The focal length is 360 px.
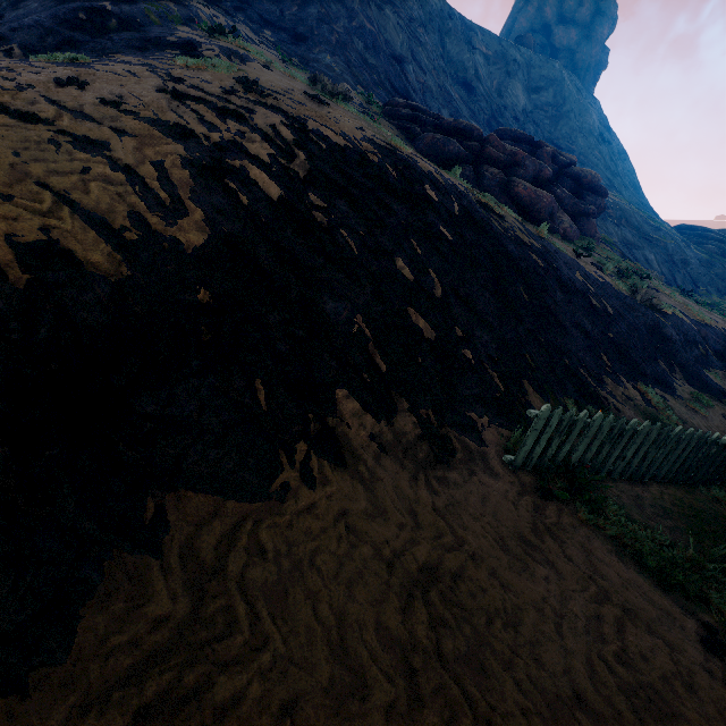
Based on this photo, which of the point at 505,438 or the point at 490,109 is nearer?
the point at 505,438

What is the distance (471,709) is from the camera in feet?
7.12

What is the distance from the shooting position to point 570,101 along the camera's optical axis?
49.7 metres

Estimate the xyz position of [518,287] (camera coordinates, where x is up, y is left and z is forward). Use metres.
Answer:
(1.88, -3.88, 9.03)

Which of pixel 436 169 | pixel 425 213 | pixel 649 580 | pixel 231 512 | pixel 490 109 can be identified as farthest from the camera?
pixel 490 109

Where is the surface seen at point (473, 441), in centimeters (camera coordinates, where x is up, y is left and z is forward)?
(-107, -150, 493)

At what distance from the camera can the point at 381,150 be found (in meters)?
8.71

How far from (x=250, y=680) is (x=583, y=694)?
2213 millimetres

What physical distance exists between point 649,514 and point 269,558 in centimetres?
515

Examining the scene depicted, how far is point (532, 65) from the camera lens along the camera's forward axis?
153 feet

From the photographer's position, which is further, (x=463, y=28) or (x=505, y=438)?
(x=463, y=28)

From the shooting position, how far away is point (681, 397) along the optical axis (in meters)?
10.9

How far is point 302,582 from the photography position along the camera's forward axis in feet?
8.52

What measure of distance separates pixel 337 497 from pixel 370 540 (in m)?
0.48

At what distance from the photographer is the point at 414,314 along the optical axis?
231 inches

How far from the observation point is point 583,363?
30.8 ft

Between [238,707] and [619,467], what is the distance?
5862mm

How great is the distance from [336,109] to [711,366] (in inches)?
645

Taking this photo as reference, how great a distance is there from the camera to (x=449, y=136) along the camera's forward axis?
1694cm

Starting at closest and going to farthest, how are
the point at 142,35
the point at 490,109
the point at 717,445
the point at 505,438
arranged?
the point at 505,438
the point at 717,445
the point at 142,35
the point at 490,109

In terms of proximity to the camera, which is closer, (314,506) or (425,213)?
(314,506)

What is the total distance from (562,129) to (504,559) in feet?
201

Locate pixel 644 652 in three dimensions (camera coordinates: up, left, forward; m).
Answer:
(-2.29, -2.23, 2.87)
